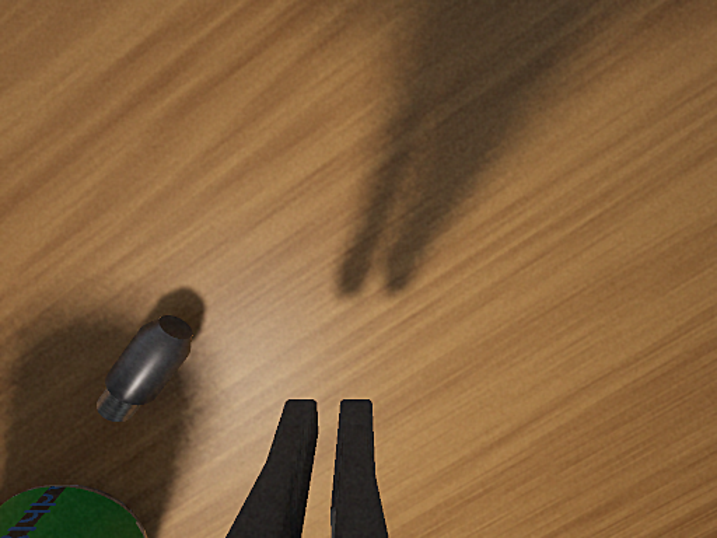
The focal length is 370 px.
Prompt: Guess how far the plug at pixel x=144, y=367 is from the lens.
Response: 12 centimetres

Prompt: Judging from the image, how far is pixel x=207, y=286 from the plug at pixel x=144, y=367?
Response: 3 centimetres

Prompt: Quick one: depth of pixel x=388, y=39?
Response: 12 centimetres

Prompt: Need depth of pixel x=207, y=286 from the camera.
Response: 14 centimetres

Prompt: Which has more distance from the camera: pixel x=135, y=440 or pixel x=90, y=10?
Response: pixel x=135, y=440

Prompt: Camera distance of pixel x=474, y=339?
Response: 15 centimetres

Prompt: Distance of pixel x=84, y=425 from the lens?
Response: 15 centimetres

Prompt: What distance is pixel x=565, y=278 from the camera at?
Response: 15 centimetres

